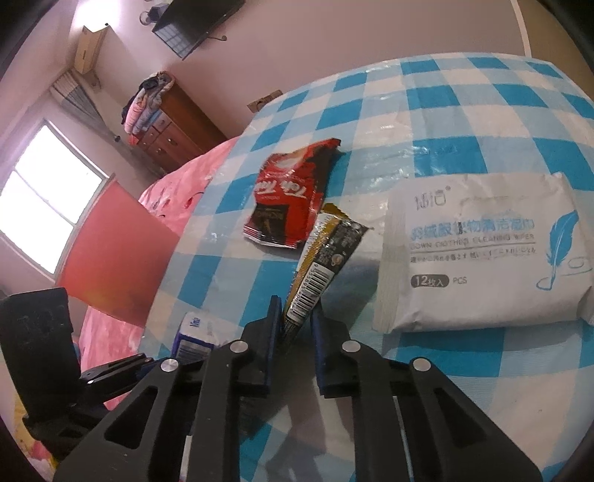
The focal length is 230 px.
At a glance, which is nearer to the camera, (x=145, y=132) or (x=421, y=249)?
(x=421, y=249)

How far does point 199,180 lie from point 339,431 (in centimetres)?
76.0

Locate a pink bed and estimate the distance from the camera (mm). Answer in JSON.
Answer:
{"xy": [167, 196], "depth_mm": 821}

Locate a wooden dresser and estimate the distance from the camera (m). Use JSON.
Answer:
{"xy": [174, 125], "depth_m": 1.526}

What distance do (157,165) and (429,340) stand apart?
2.881 metres

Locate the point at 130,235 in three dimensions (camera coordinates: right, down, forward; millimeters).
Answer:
(-226, -14, 245)

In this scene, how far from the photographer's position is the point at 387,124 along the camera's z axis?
0.184m

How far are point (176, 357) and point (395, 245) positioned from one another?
131 millimetres

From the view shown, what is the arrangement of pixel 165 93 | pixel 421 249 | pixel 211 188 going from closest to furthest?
pixel 421 249
pixel 211 188
pixel 165 93

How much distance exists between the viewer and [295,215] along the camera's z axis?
0.539 feet

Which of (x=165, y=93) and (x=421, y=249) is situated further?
(x=165, y=93)

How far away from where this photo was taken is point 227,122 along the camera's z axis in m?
1.750

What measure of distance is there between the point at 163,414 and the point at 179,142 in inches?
86.68

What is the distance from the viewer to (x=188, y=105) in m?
1.547

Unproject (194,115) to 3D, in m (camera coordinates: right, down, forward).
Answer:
(-0.920, -1.149, 1.617)

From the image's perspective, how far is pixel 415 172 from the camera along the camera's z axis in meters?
0.143

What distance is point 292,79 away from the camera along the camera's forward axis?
1214 millimetres

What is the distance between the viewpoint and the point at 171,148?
5.970 feet

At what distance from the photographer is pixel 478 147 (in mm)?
120
